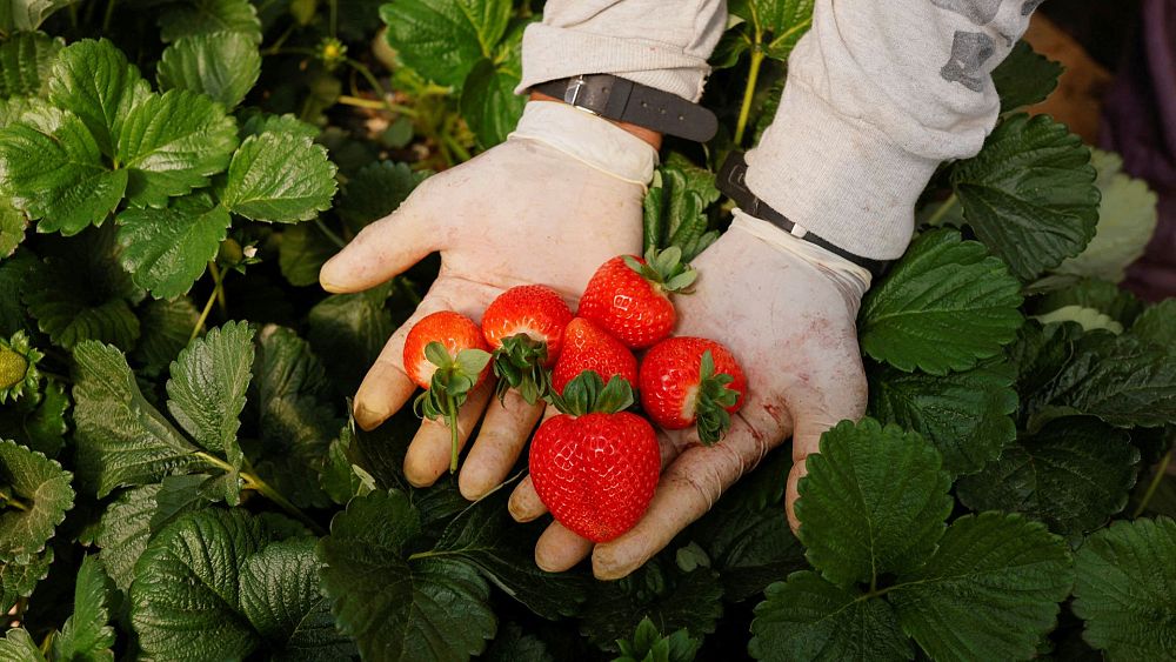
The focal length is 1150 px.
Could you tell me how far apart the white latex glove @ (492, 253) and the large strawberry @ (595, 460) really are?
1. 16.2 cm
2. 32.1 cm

1. 16.2 cm

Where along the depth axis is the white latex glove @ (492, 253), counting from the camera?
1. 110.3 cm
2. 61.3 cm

2. 61.3 cm

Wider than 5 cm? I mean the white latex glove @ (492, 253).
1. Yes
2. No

1. Yes

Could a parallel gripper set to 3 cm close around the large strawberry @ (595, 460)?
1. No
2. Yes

1. No

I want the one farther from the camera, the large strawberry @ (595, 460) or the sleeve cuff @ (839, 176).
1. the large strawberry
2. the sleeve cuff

2. the sleeve cuff

